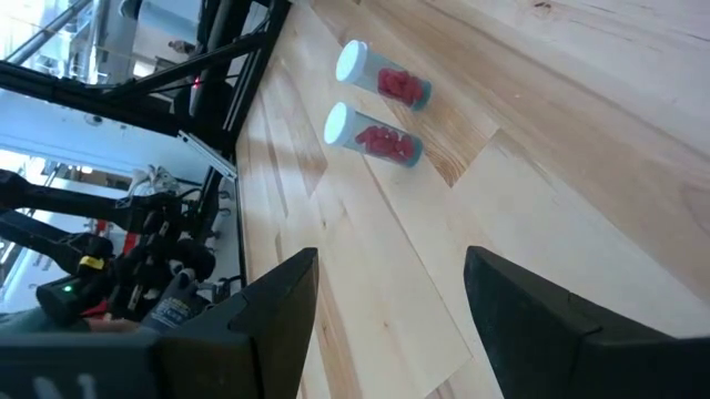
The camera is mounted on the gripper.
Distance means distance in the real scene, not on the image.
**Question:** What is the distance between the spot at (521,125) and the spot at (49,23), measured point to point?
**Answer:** 404.0 centimeters

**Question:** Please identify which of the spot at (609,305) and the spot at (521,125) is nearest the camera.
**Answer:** The spot at (609,305)

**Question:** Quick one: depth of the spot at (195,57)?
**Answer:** 64.7 centimeters

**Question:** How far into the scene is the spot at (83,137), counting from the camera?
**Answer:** 331.3 centimeters

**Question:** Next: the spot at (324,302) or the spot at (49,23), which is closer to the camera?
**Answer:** The spot at (324,302)

